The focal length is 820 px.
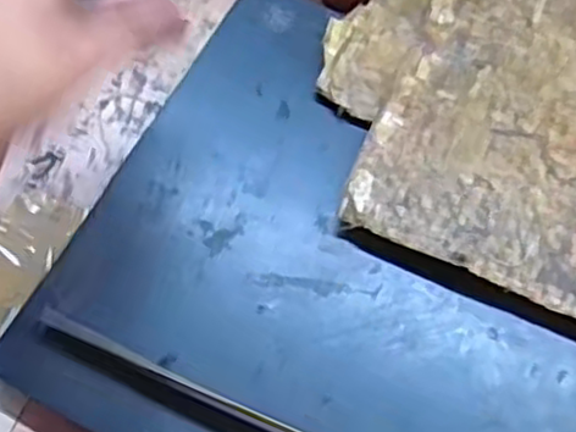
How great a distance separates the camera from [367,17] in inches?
20.17

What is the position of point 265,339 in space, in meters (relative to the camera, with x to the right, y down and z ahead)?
(-0.012, 0.067, 0.435)

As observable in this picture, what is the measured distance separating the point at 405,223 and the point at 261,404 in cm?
12.3

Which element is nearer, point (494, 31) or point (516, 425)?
point (516, 425)

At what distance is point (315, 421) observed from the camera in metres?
0.415

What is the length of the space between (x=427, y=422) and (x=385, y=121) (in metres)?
0.169

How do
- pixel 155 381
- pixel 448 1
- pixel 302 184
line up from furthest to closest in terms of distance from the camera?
pixel 448 1 → pixel 302 184 → pixel 155 381

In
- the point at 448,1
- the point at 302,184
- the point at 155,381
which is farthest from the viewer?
the point at 448,1

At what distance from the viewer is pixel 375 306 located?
445 mm

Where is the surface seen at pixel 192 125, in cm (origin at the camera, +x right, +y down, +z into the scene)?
(-5.7, -5.3, 48.6)

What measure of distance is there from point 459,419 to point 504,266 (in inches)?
3.28

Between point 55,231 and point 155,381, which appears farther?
point 55,231

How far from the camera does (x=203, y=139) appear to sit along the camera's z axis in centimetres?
48.1

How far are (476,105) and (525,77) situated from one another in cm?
3.8

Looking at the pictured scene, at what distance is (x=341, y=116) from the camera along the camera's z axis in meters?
0.490

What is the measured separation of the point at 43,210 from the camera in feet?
1.595

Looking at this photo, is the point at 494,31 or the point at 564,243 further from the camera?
the point at 494,31

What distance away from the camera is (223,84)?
0.496m

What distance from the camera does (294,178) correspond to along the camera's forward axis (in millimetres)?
474

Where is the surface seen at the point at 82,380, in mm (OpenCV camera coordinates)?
(-109, 87, 423)

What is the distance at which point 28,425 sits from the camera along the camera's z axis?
1.410ft

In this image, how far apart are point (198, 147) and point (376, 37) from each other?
0.127 m

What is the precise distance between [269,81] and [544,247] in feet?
0.605
